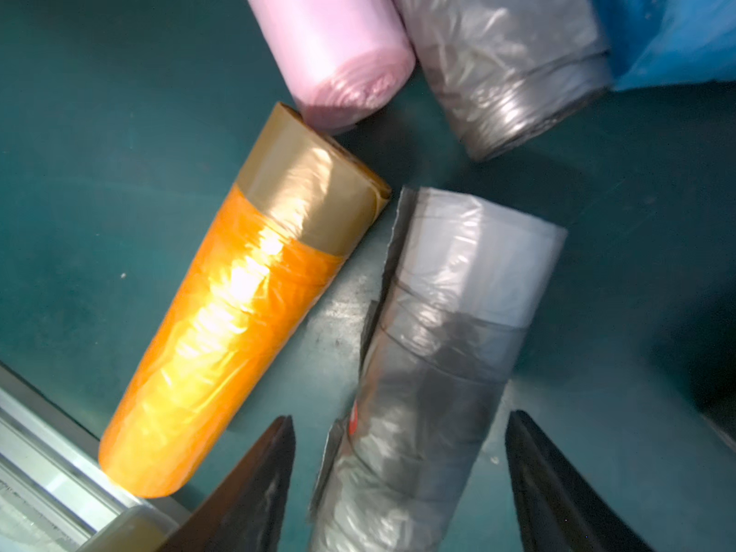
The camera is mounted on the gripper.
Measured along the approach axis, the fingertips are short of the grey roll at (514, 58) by 2.8 cm.
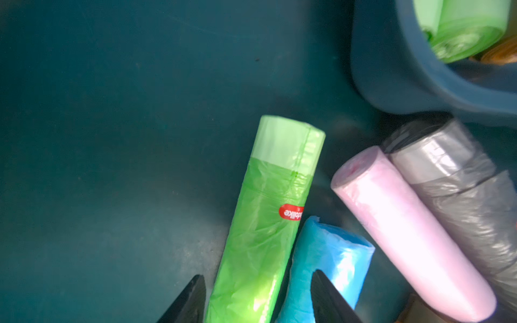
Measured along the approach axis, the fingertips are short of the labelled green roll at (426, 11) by 6.6 cm.
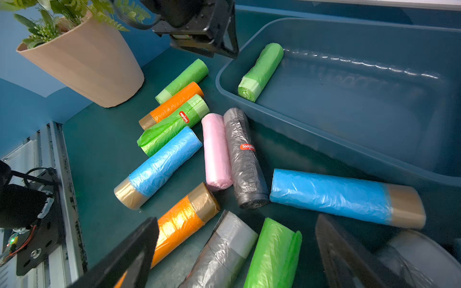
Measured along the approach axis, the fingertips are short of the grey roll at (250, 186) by 10.3 cm.
